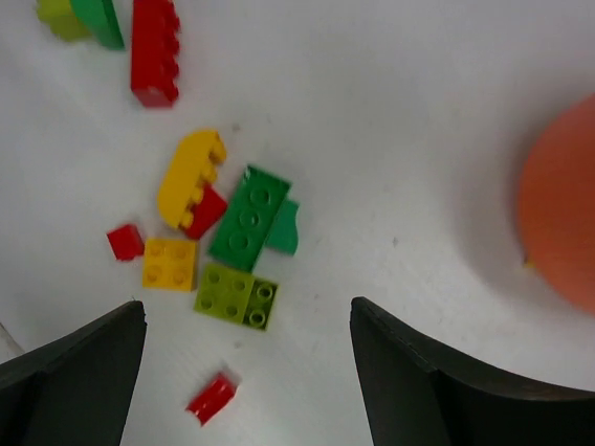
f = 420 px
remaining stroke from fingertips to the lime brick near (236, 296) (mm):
61
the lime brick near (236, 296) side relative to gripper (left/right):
left
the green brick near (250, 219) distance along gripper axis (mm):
105
